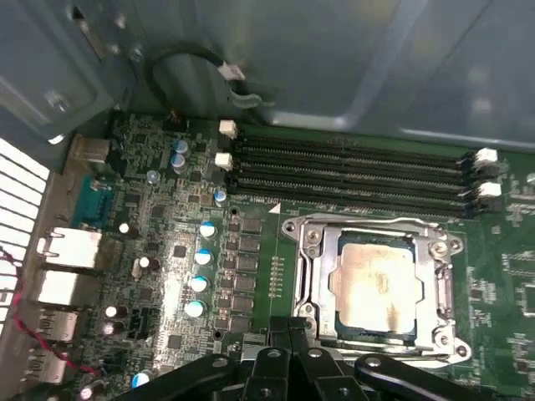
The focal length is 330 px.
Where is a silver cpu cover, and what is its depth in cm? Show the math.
Location: (379, 290)
Edges: (296, 286), (452, 294)
Span in the image = sqrt((452 - 296)^2 + (294 - 286)^2) = 156 px
Actual span ≈ 8.3 cm
Depth = focal length * actual span / span in the image = 330 * 8.3 / 156 = 17.6 cm
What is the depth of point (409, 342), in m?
0.166
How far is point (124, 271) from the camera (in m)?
0.177
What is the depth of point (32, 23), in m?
0.105
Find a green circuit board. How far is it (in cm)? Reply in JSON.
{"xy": [495, 267], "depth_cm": 18.3}
